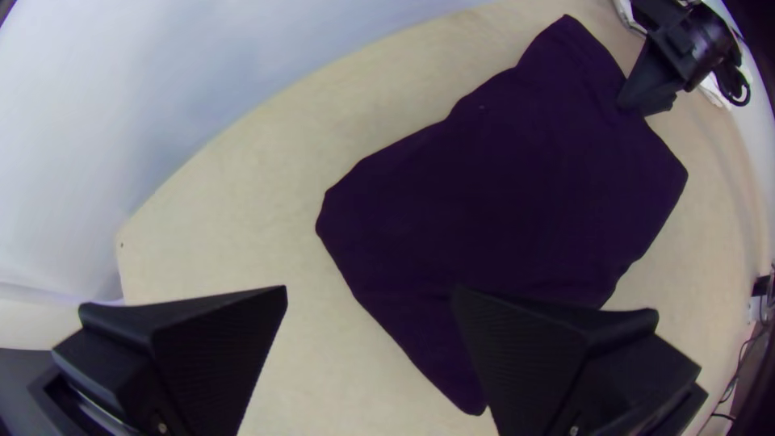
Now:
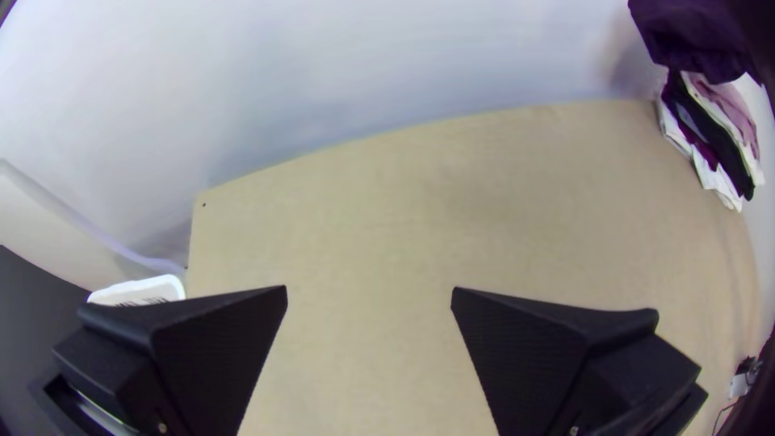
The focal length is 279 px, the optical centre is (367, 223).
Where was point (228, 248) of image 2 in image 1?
[149, 286]
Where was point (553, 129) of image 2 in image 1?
[481, 35]
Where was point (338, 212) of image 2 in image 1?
[228, 218]
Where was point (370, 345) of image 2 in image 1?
[299, 370]
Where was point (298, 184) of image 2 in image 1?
[187, 196]
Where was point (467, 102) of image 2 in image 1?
[366, 32]
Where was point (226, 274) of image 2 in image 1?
hidden
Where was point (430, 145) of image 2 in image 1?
[317, 99]
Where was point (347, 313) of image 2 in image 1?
hidden
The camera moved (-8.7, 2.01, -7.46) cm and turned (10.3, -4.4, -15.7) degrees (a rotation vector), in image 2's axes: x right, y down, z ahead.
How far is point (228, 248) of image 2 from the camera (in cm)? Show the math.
In image 1: (149, 286)
Lens distortion: too large to triangulate
Depth ≈ 36.0 cm
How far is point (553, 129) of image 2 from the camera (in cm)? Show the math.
In image 1: (481, 35)
Lens distortion: too large to triangulate
Depth ≈ 34.3 cm
